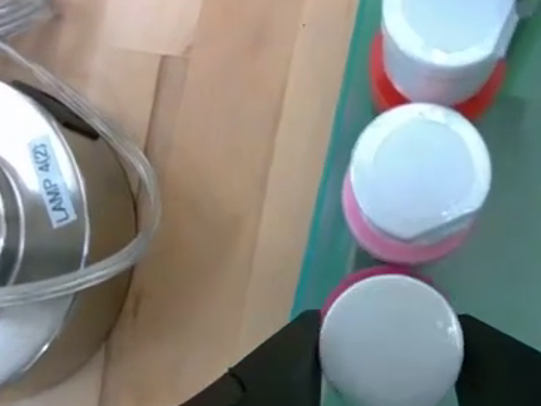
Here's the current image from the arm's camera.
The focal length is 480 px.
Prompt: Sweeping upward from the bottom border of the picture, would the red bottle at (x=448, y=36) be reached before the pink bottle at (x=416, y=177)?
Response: no

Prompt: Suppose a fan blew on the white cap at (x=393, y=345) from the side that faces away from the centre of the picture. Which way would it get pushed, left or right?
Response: left

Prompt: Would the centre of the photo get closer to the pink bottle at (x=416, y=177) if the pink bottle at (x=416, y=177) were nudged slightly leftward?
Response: yes

